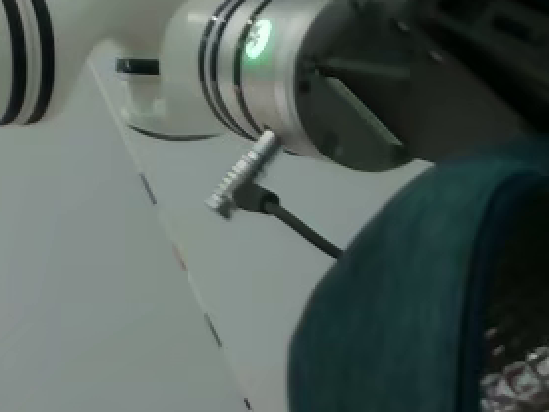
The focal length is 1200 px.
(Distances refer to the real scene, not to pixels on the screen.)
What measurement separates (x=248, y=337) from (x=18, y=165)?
343mm

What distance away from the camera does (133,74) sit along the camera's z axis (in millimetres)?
487

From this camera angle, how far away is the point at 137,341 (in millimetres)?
1434

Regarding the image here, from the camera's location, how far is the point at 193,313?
4.685 ft

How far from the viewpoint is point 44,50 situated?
0.473 m

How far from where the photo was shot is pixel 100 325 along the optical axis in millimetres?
1434

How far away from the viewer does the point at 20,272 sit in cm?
143.1

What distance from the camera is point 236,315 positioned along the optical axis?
142.0cm

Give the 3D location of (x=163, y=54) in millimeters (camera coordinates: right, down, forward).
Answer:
(-43, -59, 469)

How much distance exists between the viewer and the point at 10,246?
4.686 ft

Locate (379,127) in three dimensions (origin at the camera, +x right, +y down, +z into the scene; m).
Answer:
(0.031, -0.023, 0.362)

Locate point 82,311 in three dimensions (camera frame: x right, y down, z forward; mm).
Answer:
(-232, 128, 1434)

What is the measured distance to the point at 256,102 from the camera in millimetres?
385
